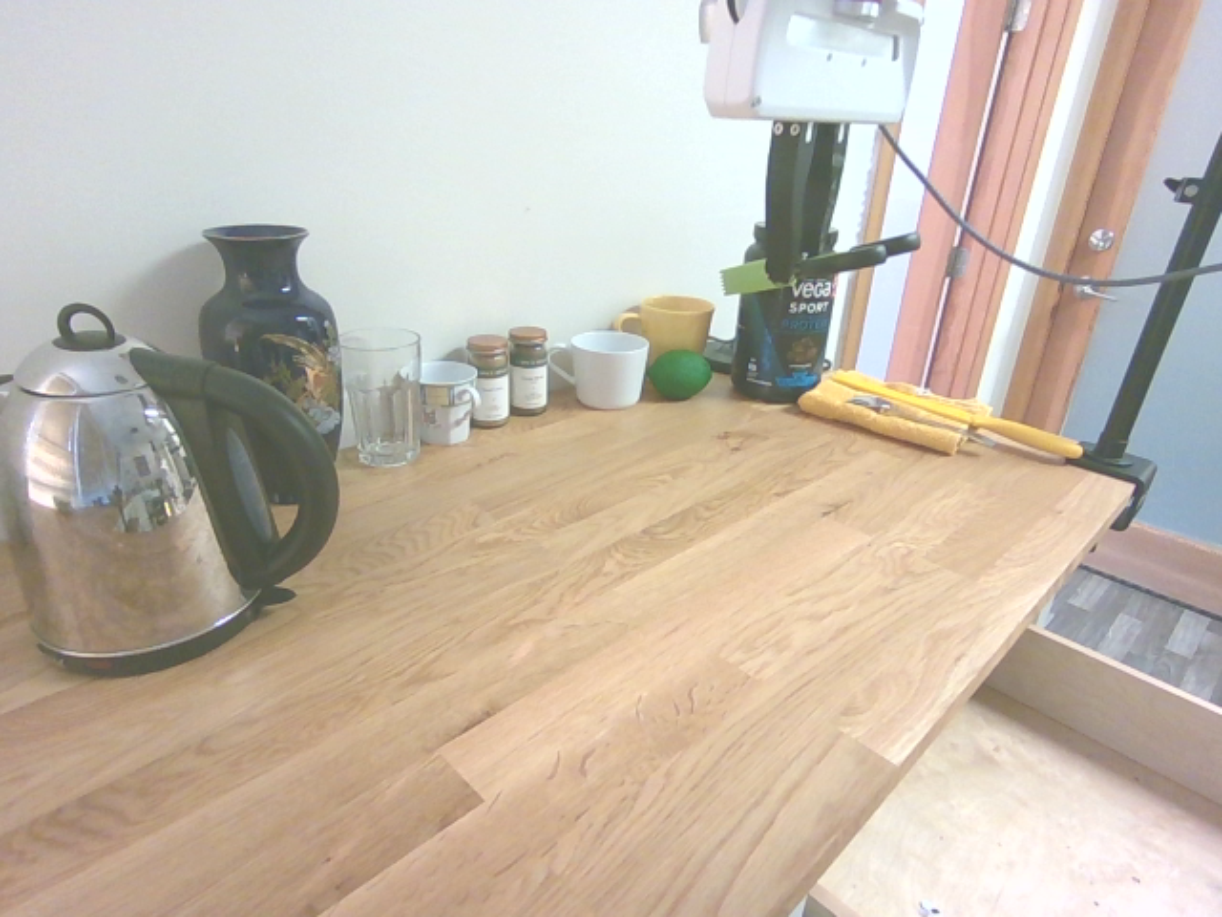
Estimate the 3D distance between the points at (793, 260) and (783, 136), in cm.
8.0
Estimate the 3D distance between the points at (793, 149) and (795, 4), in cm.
8.5
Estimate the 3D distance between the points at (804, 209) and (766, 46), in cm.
11.9
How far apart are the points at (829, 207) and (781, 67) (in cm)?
12.4
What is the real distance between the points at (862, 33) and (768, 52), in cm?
11.0
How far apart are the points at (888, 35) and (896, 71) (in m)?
0.03
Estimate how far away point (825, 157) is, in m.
0.50
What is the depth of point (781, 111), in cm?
43.2
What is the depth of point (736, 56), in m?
0.41
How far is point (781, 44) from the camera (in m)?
0.41
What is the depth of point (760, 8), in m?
0.39
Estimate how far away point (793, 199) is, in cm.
48.8
